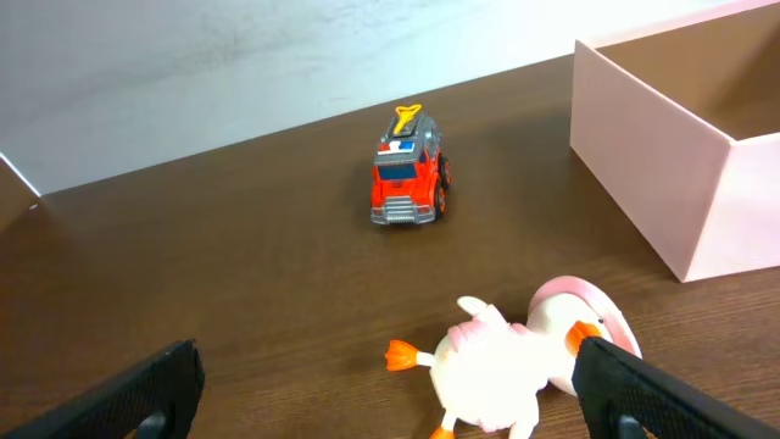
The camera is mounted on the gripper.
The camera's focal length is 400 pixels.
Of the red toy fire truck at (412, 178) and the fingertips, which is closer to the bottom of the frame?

The fingertips

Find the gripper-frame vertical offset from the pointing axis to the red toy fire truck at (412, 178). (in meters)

Down 0.041 meters

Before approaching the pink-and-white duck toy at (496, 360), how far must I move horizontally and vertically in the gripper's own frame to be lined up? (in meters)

Right 0.052 meters, then down 0.073 meters

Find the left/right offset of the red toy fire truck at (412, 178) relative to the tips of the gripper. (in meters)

Right 0.018 meters

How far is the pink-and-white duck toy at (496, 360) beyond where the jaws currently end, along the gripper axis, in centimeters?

Roughly 7.2 centimeters

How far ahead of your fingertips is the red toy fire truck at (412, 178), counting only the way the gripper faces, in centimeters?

Roughly 23.7 centimeters

